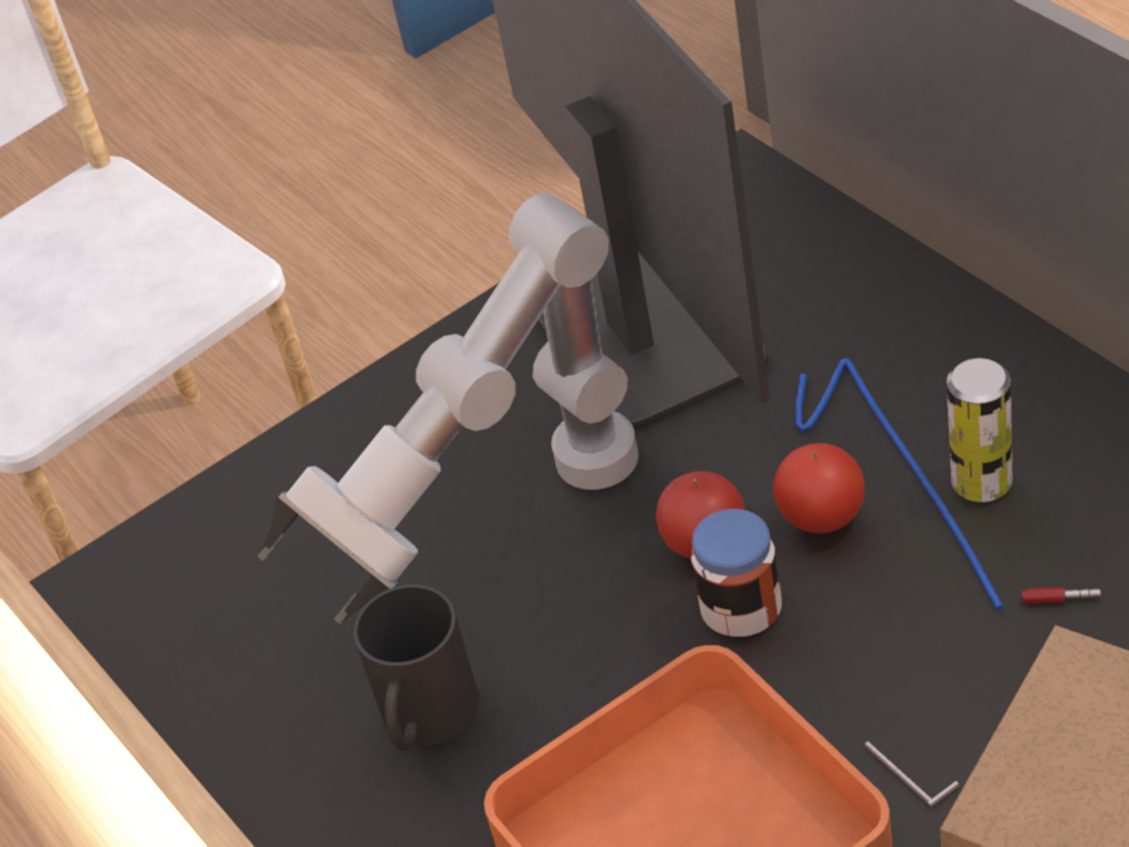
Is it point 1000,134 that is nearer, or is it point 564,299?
point 564,299

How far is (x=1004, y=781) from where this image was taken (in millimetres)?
1745

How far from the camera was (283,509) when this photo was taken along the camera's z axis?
1918 mm

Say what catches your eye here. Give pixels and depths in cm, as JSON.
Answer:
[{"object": "hex key", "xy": [909, 781], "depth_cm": 179.5}, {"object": "jar", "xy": [736, 572], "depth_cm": 186.7}]

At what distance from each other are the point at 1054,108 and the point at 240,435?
5.279ft

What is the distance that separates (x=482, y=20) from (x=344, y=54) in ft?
0.816

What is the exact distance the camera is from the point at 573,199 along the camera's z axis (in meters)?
3.575

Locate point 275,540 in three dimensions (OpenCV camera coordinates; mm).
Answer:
(-248, 100, 1924)

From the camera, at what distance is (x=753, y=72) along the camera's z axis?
3577mm

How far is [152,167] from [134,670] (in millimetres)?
1935

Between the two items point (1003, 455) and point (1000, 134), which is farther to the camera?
point (1000, 134)

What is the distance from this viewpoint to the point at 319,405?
2212mm

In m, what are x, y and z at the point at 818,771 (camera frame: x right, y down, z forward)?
(0.204, 0.280, 1.810)

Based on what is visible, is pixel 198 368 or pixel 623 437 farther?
pixel 198 368

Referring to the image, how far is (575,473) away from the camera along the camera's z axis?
6.766 ft

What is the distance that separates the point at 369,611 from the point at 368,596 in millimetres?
42

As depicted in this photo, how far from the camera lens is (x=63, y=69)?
2934mm

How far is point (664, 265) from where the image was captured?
204.0 cm
